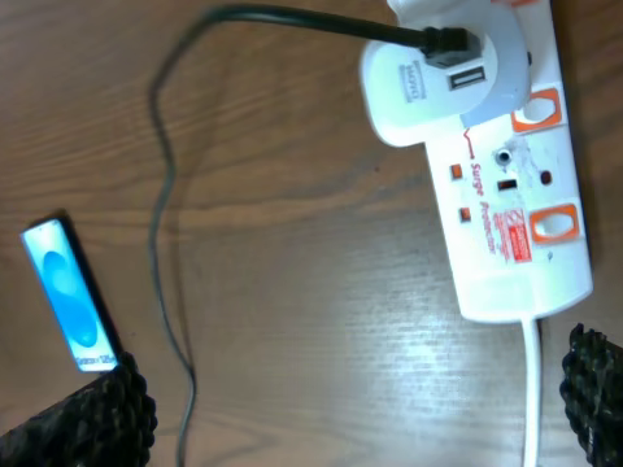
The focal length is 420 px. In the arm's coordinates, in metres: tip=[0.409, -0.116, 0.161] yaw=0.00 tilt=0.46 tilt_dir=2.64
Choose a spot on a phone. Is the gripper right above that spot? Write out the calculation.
Phone: at (49, 238)
Going straight down, the gripper lands at: (448, 246)
Error right in the picture ~ -0.373 m
Error up in the picture ~ -0.038 m
Picture right, in the arm's axes = (cos(yaw), sin(yaw)) = (cos(0.00), sin(0.00)) = (1.000, 0.000)
Picture up, in the arm's axes = (-sin(yaw), cos(yaw)) = (0.000, 1.000)
Move = error right * picture right + error up * picture up = -0.373 * (1.000, 0.000) + (-0.038) * (0.000, 1.000) = (-0.373, -0.038) m
Target = tip + move = (0.409, -0.116) + (-0.373, -0.038) = (0.036, -0.154) m
Length of the move = sqrt((-0.373)**2 + (-0.038)**2) = 0.375 m
Lined up (within 0.02 m)? 0.375 >= 0.02, so no
